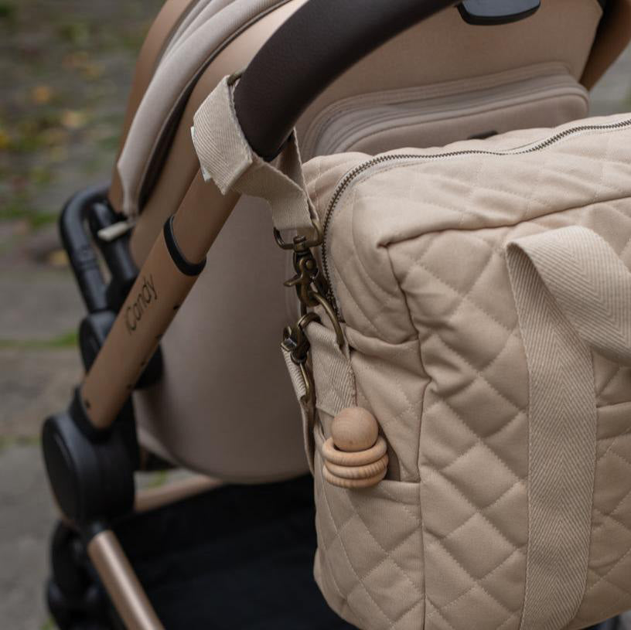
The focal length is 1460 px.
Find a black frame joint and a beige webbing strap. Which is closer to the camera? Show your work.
Black frame joint: pixel (179, 253), depth ≈ 100.4 cm
Beige webbing strap: pixel (246, 163), depth ≈ 87.3 cm
Comparison: 87.3 < 100.4
Answer: beige webbing strap
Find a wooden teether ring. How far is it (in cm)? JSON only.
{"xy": [358, 469], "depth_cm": 89.3}
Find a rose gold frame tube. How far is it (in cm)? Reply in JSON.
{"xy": [153, 302], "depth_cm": 105.1}
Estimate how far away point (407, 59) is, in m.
1.013
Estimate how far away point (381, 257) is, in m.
0.856
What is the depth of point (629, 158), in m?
0.927
